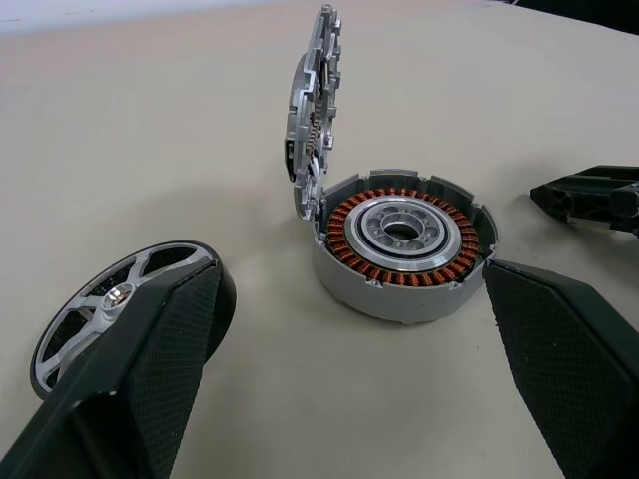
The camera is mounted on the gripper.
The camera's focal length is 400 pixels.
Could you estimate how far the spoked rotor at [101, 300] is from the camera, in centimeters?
17.3
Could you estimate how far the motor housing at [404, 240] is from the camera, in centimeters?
19.1
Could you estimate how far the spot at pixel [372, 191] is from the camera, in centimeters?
23.3
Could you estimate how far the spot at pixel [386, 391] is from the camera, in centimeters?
15.1
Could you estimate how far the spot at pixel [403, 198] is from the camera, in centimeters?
21.8
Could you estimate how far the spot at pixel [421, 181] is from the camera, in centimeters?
22.8
